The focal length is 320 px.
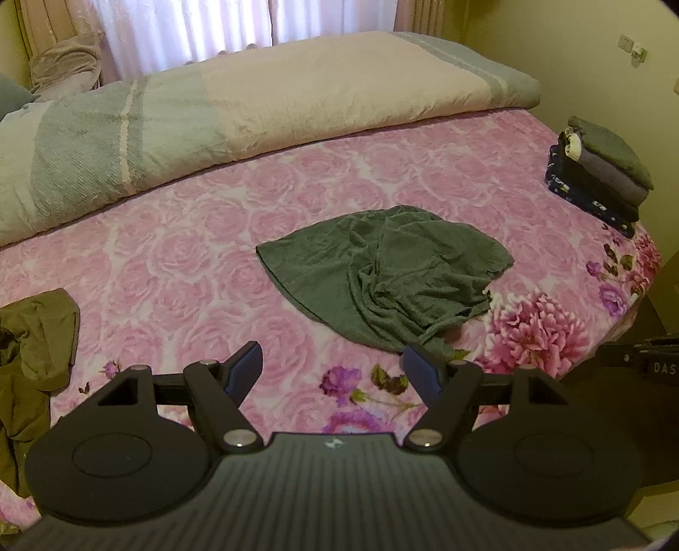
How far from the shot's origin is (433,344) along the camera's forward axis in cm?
41.3

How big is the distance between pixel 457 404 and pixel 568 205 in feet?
2.833

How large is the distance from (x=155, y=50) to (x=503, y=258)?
5.737 feet

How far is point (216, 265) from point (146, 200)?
0.307m

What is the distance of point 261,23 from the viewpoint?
1236 mm

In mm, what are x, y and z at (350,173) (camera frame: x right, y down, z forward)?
(30, -235, 688)

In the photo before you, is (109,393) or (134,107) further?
(134,107)

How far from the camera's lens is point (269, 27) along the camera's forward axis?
1.270 meters

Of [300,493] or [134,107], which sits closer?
[300,493]

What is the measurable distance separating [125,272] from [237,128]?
0.415 m

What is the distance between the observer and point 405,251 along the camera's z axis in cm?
50.3

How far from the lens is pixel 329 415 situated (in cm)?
40.4

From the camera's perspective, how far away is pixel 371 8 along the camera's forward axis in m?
1.342

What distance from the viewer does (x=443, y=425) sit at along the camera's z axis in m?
0.065

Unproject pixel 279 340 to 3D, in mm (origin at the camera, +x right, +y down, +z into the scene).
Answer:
(-87, 96, 466)

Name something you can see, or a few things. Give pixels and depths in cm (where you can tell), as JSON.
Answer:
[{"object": "pink floral bed cover", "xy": [191, 254], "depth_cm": 55.8}, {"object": "olive garment", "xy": [30, 352]}, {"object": "crumpled dark green garment", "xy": [382, 271], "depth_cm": 48.3}]

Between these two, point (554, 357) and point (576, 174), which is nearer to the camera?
point (554, 357)

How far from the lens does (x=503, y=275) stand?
53.6 centimetres
